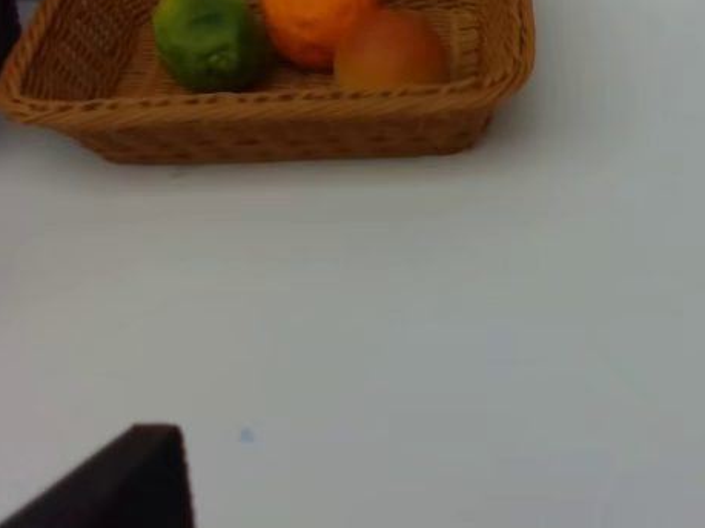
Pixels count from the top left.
Which way is the light basket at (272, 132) from the fingertips, left or right, and how far? Reply in plain English. 0.120 metres to the left to line up with the light basket.
Does the end effector need a leftward or rightward shift to align with the red-yellow fruit? Reply in plain English. That's left.
Question for the scene: gripper goes 0.2 metres ahead in its facing direction — is the red-yellow fruit still beyond it? (yes/no) yes
Give me the range from the camera to the light basket. Reply in plain English. 0.515 metres or so.
